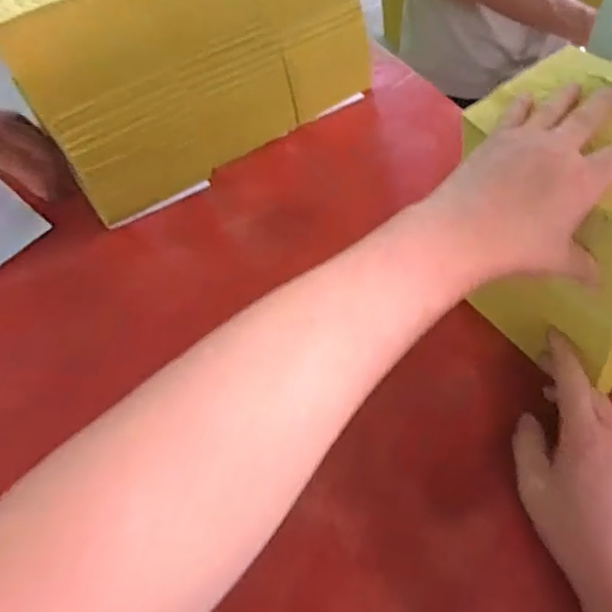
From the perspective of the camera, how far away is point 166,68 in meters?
0.563

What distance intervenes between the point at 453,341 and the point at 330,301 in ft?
0.864

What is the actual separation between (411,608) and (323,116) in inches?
20.37

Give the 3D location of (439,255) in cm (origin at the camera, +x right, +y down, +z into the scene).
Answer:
(6.7, -2.6, 27.8)

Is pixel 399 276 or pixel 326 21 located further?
pixel 326 21

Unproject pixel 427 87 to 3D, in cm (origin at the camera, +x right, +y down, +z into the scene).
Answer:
(15.6, -28.2, 69.8)

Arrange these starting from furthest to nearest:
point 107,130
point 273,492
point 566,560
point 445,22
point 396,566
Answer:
point 445,22 → point 107,130 → point 396,566 → point 566,560 → point 273,492

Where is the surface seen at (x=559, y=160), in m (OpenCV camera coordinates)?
(0.148, -0.085, 0.309)

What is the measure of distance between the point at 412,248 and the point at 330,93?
0.462m

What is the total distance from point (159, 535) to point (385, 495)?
27.7cm

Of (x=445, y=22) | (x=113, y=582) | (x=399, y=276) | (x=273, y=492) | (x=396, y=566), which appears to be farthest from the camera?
(x=445, y=22)

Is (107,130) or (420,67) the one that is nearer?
(107,130)

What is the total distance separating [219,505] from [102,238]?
0.469 meters

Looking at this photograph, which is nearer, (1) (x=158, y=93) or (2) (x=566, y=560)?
(2) (x=566, y=560)

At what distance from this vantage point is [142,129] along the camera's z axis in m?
0.594

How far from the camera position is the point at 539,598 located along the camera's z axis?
396 mm

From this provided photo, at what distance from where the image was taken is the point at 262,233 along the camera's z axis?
0.601 meters

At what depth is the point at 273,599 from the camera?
17.06 inches

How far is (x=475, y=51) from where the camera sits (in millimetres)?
872

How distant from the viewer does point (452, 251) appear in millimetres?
282

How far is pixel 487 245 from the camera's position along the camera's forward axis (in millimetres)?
293

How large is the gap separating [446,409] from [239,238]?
10.36 inches

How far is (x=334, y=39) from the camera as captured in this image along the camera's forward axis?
0.629 metres
